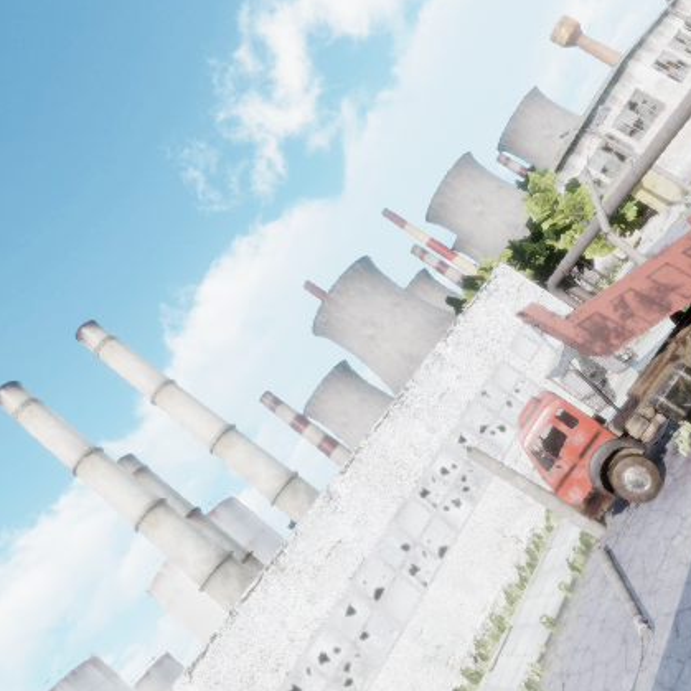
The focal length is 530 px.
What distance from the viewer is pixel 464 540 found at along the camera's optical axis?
67.5ft

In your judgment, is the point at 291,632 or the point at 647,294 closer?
the point at 647,294

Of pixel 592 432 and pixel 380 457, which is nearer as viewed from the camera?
pixel 592 432

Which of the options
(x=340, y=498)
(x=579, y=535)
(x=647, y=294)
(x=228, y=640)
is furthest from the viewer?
(x=340, y=498)

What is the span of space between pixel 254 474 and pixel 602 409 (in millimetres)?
25554

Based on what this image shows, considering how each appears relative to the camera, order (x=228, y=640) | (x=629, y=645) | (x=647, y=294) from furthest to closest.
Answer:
(x=228, y=640) > (x=647, y=294) > (x=629, y=645)

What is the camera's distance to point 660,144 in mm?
18907

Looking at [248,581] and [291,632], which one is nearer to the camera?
[291,632]

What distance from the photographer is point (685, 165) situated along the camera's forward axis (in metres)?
38.8

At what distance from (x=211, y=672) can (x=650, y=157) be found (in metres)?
24.2

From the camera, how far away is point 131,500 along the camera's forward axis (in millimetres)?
38393

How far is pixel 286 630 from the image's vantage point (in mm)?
18656

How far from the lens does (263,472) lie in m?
40.0

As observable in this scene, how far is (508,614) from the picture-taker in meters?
18.0

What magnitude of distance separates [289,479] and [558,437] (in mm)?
26133

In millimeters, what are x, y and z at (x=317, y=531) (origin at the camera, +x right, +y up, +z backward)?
(-955, -6957, -20236)

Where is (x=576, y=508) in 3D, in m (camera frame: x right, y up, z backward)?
(6.63, -4.66, -14.69)

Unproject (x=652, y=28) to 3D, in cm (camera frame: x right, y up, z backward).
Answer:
(2468, 2545, -3935)

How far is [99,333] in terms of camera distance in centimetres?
4430

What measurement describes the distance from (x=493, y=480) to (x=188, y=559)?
24.0 meters

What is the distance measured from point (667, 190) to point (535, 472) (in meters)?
32.2

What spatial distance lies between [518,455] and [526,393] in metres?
12.4

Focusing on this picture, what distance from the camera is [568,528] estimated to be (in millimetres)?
18492
